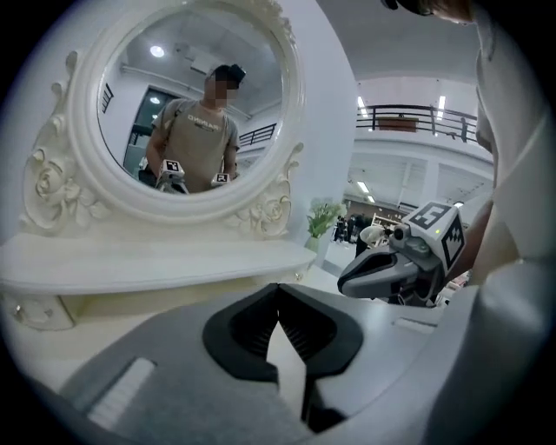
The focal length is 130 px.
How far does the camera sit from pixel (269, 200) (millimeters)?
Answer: 362
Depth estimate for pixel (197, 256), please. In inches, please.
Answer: 8.5
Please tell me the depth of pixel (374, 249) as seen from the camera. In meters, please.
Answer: 0.184
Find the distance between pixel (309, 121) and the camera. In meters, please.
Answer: 0.383
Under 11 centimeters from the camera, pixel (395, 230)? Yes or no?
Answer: no
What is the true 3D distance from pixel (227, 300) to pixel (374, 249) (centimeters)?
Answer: 22.3
